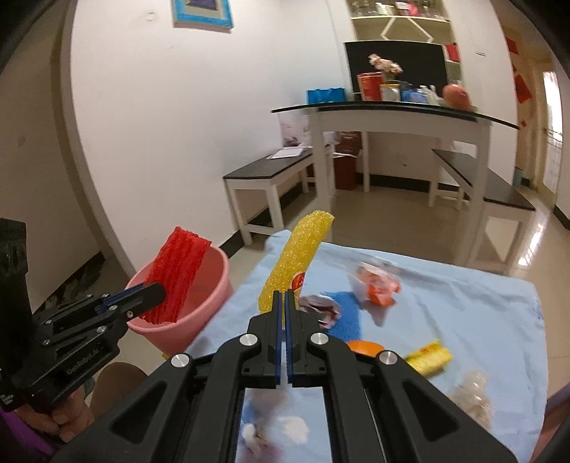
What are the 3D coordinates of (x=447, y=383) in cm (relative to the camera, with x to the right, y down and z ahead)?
(18.3, 15.9, 15.3)

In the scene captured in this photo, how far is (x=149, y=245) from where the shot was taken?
2.660ft

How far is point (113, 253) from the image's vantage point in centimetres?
154.4

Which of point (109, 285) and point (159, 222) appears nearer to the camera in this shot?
point (159, 222)

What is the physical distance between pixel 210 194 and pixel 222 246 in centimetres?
29.8

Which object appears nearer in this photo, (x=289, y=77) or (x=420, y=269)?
(x=420, y=269)

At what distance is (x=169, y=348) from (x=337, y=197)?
1.661 metres

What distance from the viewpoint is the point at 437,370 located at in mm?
171

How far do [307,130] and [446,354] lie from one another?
69.59 inches

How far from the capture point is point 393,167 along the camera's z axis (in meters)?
1.652

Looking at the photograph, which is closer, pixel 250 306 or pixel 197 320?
pixel 197 320

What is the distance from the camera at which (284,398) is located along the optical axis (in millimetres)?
194

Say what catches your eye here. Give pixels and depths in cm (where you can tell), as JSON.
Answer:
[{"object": "blue-clothed table", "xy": [463, 303], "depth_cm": 22.9}, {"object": "red sleeve", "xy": [178, 274], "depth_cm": 16.4}, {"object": "orange-white wrapper", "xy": [378, 289], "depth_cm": 26.6}, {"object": "yellow foam net sleeve", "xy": [296, 260]}]

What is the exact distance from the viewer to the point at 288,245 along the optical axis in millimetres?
145

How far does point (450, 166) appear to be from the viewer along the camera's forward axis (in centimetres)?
86.0

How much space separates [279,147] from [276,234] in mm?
1270

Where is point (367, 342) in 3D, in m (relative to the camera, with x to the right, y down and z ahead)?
(0.091, 0.110, 0.207)

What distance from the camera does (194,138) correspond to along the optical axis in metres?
0.904
